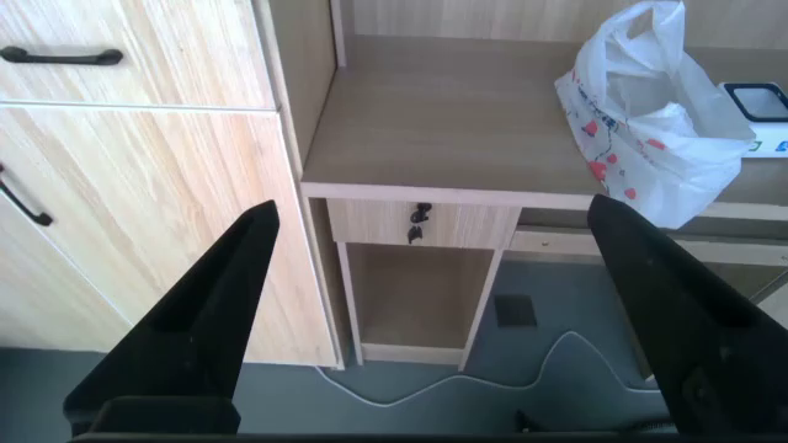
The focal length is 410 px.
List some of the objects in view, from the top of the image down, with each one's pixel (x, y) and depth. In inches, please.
1. light wooden cabinet: [177, 52]; 16.6 in
2. white plastic bag: [647, 119]; 19.2 in
3. light wooden cabinet: [133, 198]; 22.9 in
4. light wooden cabinet: [46, 303]; 32.1 in
5. light wooden cabinet: [406, 304]; 41.5 in

